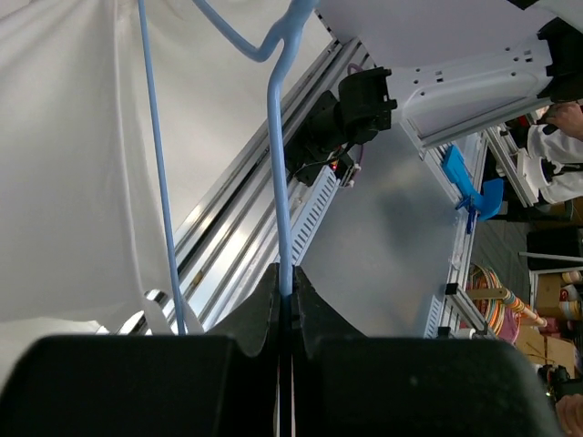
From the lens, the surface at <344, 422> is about thirty millimetres away.
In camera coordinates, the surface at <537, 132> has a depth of one thousand three hundred twelve millimetres.
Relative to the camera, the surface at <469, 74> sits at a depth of four hundred forty-six millimetres.
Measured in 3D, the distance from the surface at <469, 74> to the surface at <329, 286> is three hundred forty-nine millimetres.
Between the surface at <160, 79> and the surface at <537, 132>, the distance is one thousand four hundred three millimetres.
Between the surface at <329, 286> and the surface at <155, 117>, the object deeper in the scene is the surface at <329, 286>.
